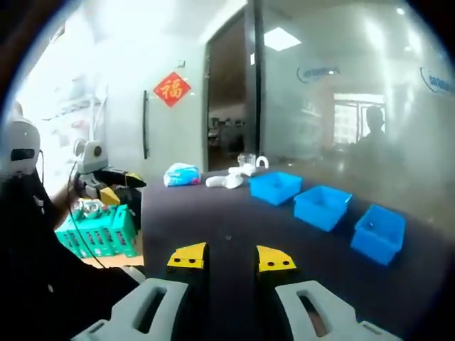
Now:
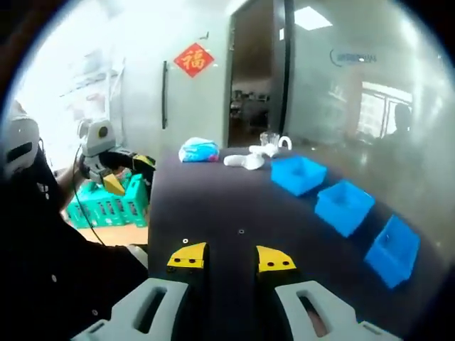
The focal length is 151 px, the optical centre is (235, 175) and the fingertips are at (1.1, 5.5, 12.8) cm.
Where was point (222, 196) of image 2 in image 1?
[207, 212]
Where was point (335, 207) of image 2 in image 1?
[313, 208]
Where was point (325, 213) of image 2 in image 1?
[303, 214]
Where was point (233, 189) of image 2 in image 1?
[217, 205]
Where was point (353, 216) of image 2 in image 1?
[332, 212]
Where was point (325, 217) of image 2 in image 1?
[304, 218]
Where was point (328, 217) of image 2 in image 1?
[307, 218]
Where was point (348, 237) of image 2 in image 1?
[329, 231]
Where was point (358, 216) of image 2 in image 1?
[338, 212]
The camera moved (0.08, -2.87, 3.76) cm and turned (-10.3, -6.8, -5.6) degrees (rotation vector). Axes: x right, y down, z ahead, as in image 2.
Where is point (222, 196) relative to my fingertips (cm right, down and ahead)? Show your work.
Same point in image 1: (207, 212)
Lens distortion: too large to triangulate
Depth by eye ~ 36.2 cm
Right of the camera = (x - centre x) * depth / focal length = (222 - 235) * 36.2 / 151 = -3.1 cm
Down from the camera = (y - centre y) * depth / focal length = (196 - 175) * 36.2 / 151 = 5.0 cm
From the fingertips = (right, down, depth) - fingertips = (-3.1, 5.0, 36.2) - (1.1, 5.5, 12.8) = (-4.2, -0.5, 23.4) cm
Is that point where the fingertips would close? no
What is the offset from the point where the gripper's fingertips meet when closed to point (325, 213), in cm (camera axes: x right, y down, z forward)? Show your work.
Same point in image 1: (303, 214)
Lens distortion: significant, but it mostly cancels in the depth
Without the rotation = (303, 214) rotated by (10.3, 6.8, 5.6) degrees = (320, 195)
Disparity in y = 195 - 213 = -18 px
Pixels from centre = 195 - 175 = 20 px
Depth = (focal length * move down - pixels from centre * move ahead) / disparity = (151 * (-2.87) - 20 * 3.76) / (-18) = (-433.37 - 75.2) / (-18) = -508.57 / (-18) = 28.3 cm
Right of the camera ~ 19.9 cm
Down from the camera ~ 8.4 cm
From the fingertips = (right, down, depth) - fingertips = (19.9, 8.4, 28.3) - (1.1, 5.5, 12.8) = (18.8, 2.9, 15.5) cm
Is that point where the fingertips would close? no
